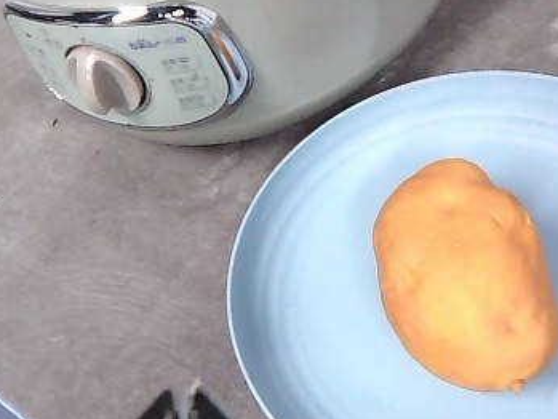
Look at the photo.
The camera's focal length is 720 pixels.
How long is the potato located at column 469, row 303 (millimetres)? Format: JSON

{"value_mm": 90}

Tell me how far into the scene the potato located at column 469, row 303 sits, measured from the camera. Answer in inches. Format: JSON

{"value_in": 10.2}

